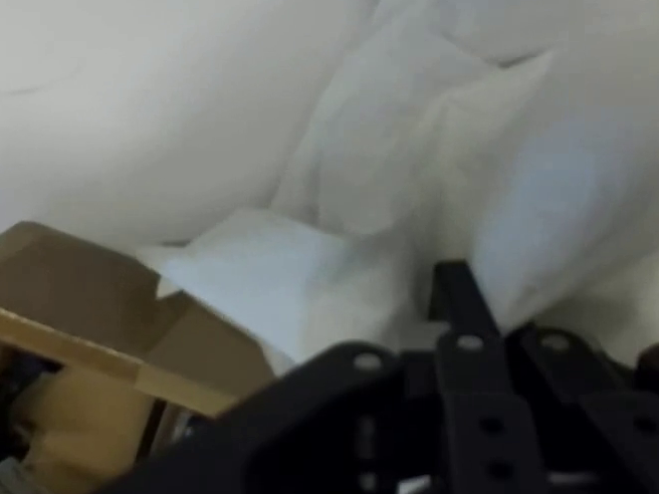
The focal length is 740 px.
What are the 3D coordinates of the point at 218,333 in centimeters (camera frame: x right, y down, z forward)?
(-3.1, 2.4, 20.5)

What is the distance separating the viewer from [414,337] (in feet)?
0.526

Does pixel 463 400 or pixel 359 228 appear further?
pixel 359 228

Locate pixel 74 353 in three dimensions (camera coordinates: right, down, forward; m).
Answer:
(-0.065, 0.027, 0.188)

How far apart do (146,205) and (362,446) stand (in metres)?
0.124

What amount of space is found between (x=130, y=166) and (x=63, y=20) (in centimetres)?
4.4

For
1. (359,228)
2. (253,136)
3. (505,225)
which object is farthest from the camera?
(253,136)

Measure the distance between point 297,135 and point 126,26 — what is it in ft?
0.179

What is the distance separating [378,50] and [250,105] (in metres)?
0.040

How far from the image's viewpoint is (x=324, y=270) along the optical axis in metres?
0.172

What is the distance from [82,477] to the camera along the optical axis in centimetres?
26.7

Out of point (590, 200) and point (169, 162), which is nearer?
point (590, 200)

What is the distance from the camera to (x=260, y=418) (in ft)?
0.348

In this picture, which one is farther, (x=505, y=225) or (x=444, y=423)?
(x=505, y=225)

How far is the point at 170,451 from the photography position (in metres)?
0.100

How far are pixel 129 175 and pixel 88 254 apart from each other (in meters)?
0.027

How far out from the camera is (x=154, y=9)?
0.637 ft

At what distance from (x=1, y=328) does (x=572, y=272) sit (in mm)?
139

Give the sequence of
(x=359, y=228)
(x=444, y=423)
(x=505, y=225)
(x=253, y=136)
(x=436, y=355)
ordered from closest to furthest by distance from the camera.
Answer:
(x=444, y=423), (x=436, y=355), (x=505, y=225), (x=359, y=228), (x=253, y=136)

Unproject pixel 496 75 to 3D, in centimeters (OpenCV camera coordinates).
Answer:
(3.8, -3.9, 16.8)

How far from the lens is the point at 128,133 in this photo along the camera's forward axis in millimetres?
211

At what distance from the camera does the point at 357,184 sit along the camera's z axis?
0.586ft

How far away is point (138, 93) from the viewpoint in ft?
0.674
